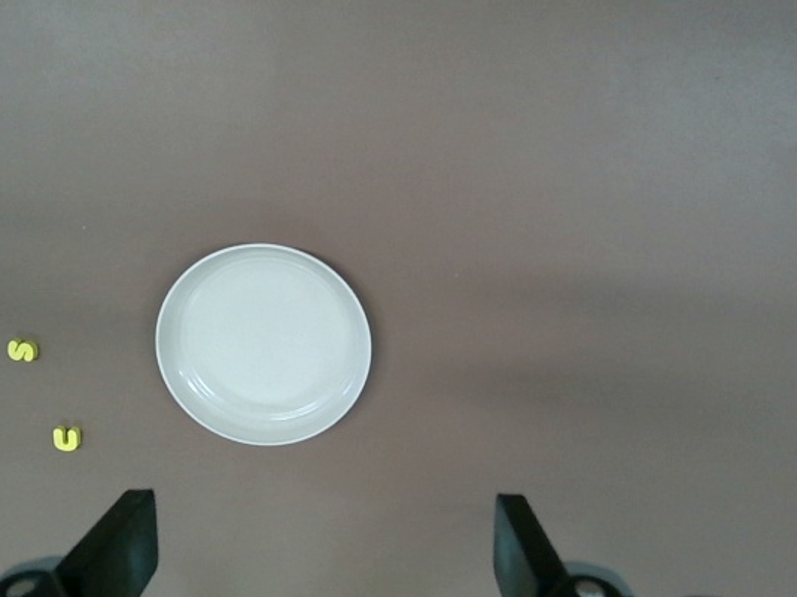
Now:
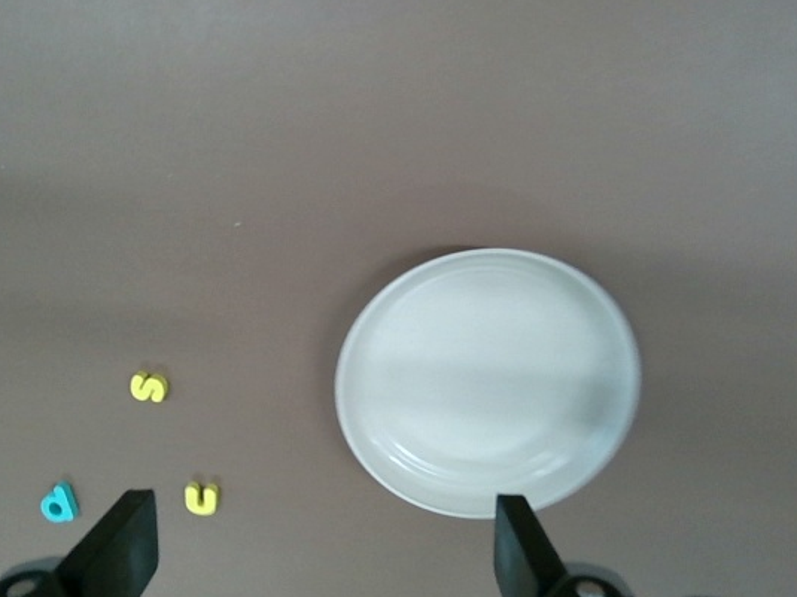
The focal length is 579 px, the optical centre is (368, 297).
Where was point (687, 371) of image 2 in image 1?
[415, 336]
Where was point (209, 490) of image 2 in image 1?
[72, 431]
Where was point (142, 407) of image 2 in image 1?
[17, 366]
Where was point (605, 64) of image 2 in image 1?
[331, 119]
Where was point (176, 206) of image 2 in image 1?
[38, 214]
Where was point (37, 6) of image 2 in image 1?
out of view
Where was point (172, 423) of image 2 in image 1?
[41, 379]
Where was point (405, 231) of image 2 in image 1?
[203, 233]
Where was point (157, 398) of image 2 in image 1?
[28, 358]
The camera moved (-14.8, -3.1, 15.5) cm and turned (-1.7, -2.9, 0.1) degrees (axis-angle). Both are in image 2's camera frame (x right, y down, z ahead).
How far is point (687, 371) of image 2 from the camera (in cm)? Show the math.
In image 1: (415, 336)
Lens distortion: small
With the camera's turn undone = (415, 336) rotated by (1.7, 2.9, -0.1) degrees = (445, 319)
Shift in x = 445 - 687 = -242 px
Pixels from centre = 445 - 368 = 77 px
Depth = (focal length * move right - pixels from centre * move ahead) / shift = (579 * (-14.8) - 77 * 15.5) / (-242) = (-8569.2 - 1193.5) / (-242) = -9762.7 / (-242) = 40.3 cm
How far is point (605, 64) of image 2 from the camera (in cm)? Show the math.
In image 1: (331, 119)
Lens distortion: small
With the camera's turn undone = (331, 119) rotated by (1.7, 2.9, -0.1) degrees = (360, 100)
Shift in x = 360 - 605 = -245 px
Pixels from centre = 360 - 368 = -8 px
Depth = (focal length * move right - pixels from centre * move ahead) / shift = (579 * (-14.8) - (-8) * 15.5) / (-245) = (-8569.2 - (-124)) / (-245) = -8445.2 / (-245) = 34.5 cm
